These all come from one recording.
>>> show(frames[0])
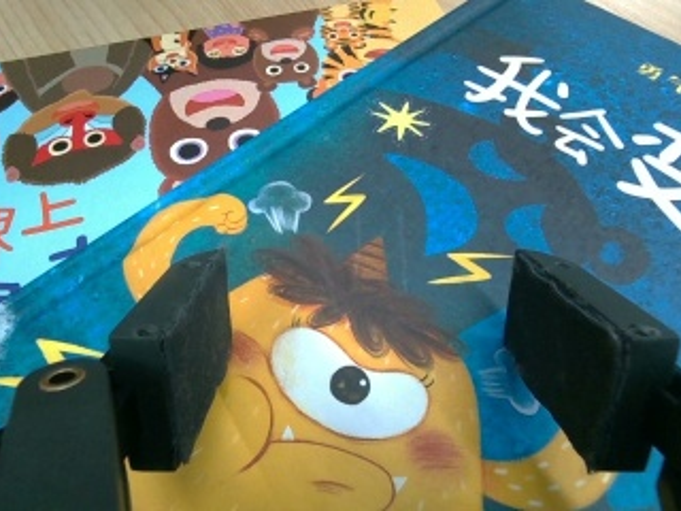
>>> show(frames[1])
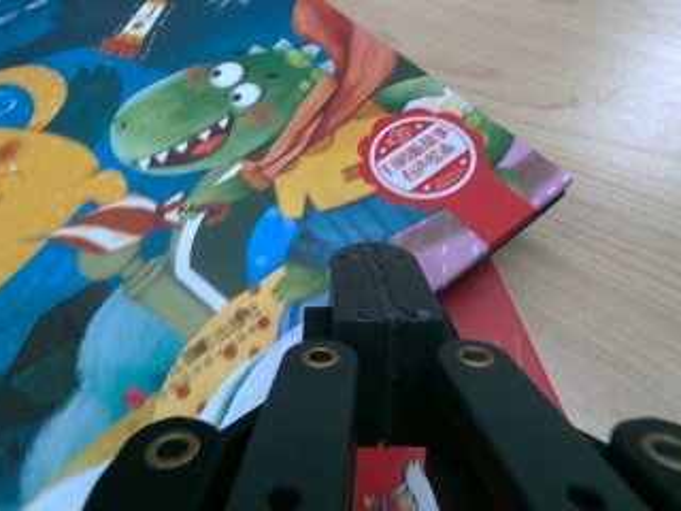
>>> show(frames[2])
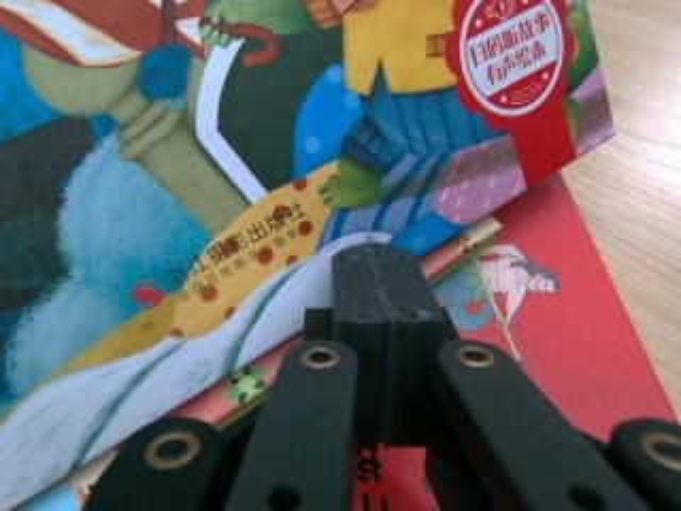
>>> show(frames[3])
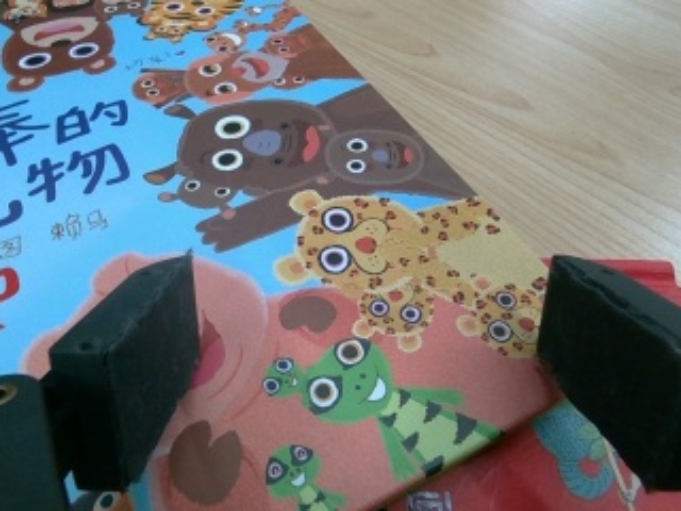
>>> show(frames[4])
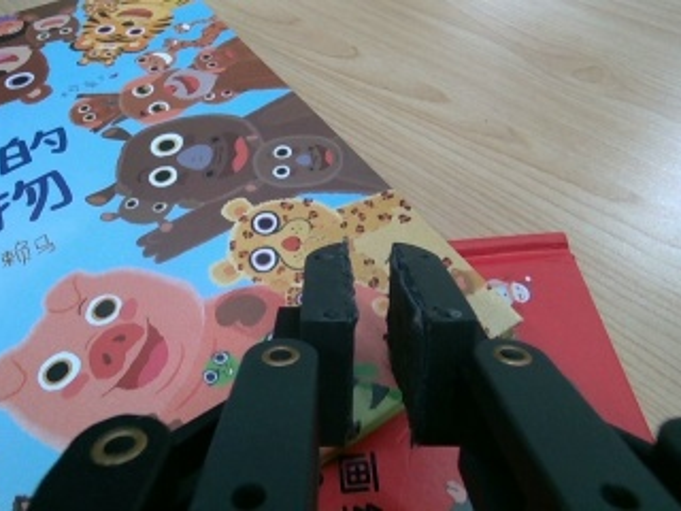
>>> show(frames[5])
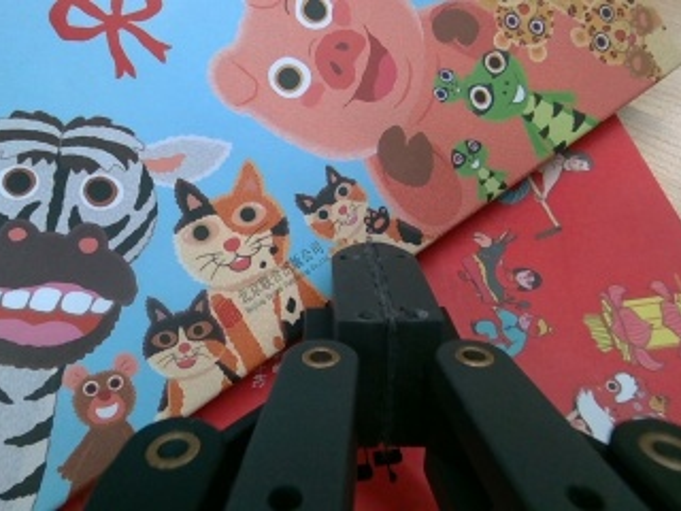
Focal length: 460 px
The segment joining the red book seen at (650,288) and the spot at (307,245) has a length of 8.2 centimetres.
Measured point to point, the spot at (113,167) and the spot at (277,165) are 3.0 centimetres apart.
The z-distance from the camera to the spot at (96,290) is 8.3 centimetres.
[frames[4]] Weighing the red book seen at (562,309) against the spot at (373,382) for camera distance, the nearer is the spot at (373,382).
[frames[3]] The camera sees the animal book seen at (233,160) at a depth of 14.1 centimetres.
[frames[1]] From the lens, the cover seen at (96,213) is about 13.5 centimetres away.
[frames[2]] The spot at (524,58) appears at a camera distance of 12.0 centimetres.
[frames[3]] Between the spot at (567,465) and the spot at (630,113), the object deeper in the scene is the spot at (630,113).
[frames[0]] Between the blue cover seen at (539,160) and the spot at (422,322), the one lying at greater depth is the blue cover seen at (539,160).
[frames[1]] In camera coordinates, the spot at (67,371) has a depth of 11.2 centimetres.
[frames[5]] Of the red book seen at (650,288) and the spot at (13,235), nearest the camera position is the spot at (13,235).
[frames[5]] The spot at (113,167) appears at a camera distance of 8.4 centimetres.
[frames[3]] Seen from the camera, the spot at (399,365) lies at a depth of 10.2 centimetres.
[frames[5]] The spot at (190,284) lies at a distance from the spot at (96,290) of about 1.6 centimetres.
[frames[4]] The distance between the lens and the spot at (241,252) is 13.3 centimetres.
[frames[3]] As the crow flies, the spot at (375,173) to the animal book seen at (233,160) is 4.4 centimetres.
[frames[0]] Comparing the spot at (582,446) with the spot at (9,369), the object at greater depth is the spot at (9,369).
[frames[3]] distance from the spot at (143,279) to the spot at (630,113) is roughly 19.3 centimetres
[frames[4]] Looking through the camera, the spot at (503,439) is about 5.8 centimetres away.
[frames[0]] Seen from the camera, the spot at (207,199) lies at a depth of 12.6 centimetres.
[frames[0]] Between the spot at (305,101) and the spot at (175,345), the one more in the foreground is the spot at (175,345).
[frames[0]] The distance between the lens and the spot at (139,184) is 13.9 centimetres.
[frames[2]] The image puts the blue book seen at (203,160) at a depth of 10.1 centimetres.
